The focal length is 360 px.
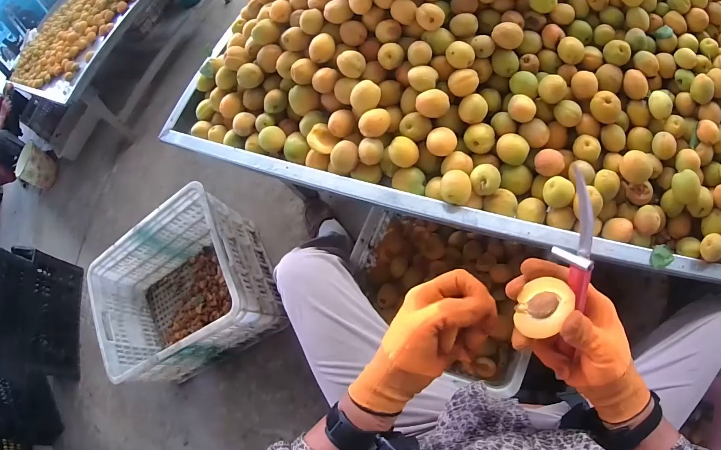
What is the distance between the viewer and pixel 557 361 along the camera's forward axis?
10.39 inches

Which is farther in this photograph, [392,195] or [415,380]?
[392,195]

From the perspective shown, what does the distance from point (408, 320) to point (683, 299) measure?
0.596 meters

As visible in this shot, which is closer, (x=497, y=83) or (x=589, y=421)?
(x=589, y=421)

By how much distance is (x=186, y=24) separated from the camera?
4.359 ft

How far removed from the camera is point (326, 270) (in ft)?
1.715

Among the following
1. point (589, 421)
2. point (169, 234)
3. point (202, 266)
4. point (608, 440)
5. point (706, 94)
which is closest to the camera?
point (608, 440)

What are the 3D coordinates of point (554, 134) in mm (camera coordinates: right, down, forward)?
(275, -126, 453)

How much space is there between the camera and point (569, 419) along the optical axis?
30.6 cm

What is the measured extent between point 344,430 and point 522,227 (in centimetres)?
32.0

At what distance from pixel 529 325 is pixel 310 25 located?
509mm

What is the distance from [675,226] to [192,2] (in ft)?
6.169

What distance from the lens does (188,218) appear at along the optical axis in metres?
0.902

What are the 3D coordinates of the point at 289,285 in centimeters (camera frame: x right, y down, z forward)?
(-10.2, 8.7, 50.5)

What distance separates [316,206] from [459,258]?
0.424 m

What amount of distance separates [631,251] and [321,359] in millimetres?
437

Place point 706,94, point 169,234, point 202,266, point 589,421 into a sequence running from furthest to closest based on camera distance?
point 202,266
point 169,234
point 706,94
point 589,421

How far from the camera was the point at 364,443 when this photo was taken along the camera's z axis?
0.305 meters

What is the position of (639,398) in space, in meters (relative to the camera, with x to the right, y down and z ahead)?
(0.240, 0.173, 0.231)

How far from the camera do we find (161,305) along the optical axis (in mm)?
1030

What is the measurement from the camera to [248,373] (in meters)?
0.905

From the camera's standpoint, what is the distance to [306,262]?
52.6 centimetres

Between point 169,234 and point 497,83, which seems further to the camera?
point 169,234
